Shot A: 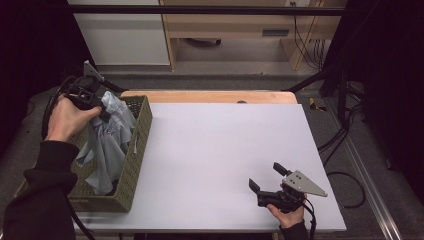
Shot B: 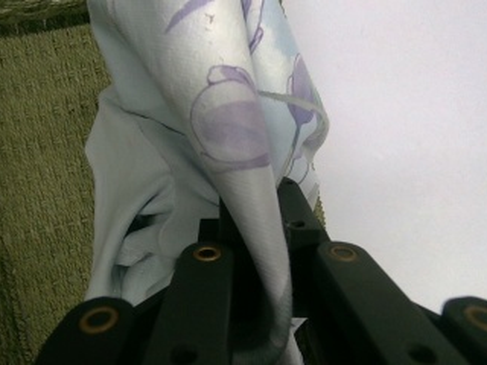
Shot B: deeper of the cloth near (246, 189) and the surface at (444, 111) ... the surface at (444, 111)
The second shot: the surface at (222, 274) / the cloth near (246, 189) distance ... 2.2 centimetres
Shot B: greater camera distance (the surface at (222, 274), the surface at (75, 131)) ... the surface at (75, 131)
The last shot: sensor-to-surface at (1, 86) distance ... 27.4 centimetres
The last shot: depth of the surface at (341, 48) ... 31.8 centimetres
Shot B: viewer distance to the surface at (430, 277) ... 33.6 centimetres
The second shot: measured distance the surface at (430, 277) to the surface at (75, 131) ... 36.4 centimetres
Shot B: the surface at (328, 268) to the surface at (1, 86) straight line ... 32.5 centimetres
